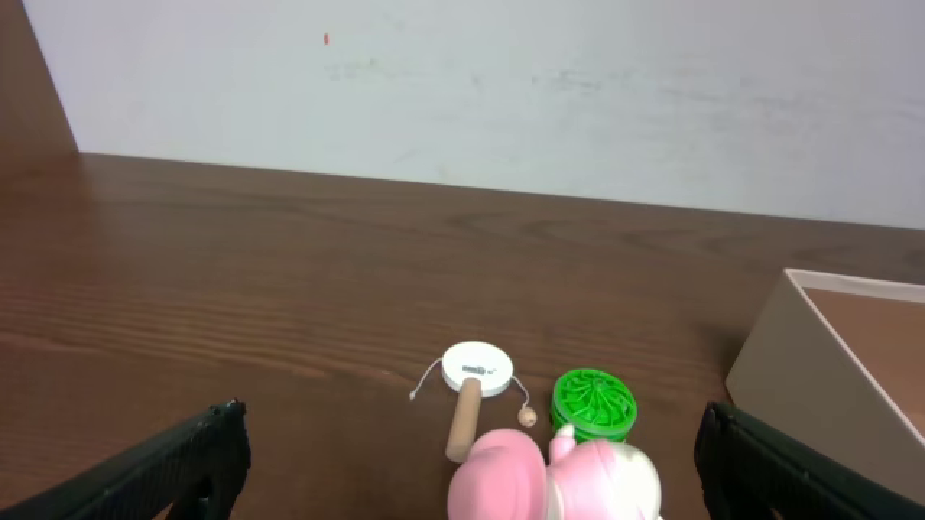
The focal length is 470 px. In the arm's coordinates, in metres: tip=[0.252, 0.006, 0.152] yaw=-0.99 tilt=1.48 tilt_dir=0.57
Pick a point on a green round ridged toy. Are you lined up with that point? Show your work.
Green round ridged toy: pixel (593, 397)
Going straight down, the gripper lands: below the picture
Error right in the picture ~ 0.092 m
Error up in the picture ~ 0.140 m
Picture right, in the arm's axes = (cos(yaw), sin(yaw)) = (cos(-0.99), sin(-0.99)) = (0.549, -0.836)
Picture up, in the arm's axes = (-sin(yaw), cos(yaw)) = (0.836, 0.549)
Move = error right * picture right + error up * picture up = 0.092 * (0.549, -0.836) + 0.140 * (0.836, 0.549) = (0.168, 0.000) m
New position = tip + move = (0.252, 0.006) + (0.168, 0.000) = (0.420, 0.006) m
Length of the move = sqrt(0.168**2 + 0.000**2) = 0.168 m
Lined up (within 0.02 m)? 0.168 >= 0.02, so no
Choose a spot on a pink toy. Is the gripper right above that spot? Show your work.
Pink toy: pixel (596, 484)
Going straight down, the gripper lands: below the picture
Error right in the picture ~ 0.074 m
Error up in the picture ~ 0.071 m
Picture right, in the arm's axes = (cos(yaw), sin(yaw)) = (cos(-0.99), sin(-0.99)) = (0.549, -0.836)
Picture up, in the arm's axes = (-sin(yaw), cos(yaw)) = (0.836, 0.549)
Move = error right * picture right + error up * picture up = 0.074 * (0.549, -0.836) + 0.071 * (0.836, 0.549) = (0.100, -0.023) m
New position = tip + move = (0.252, 0.006) + (0.100, -0.023) = (0.352, -0.017) m
Length of the move = sqrt(0.100**2 + (-0.023)**2) = 0.103 m
Lined up (within 0.02 m)? 0.103 >= 0.02, so no
